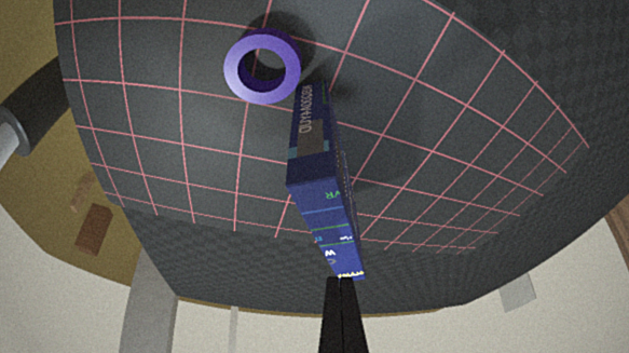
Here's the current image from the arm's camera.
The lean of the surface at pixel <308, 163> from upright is 0°.
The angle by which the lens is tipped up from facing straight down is 47°.
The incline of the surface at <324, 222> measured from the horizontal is 0°.
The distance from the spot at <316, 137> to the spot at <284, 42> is 64 mm.
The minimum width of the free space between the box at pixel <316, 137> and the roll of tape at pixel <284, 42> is 4 mm.
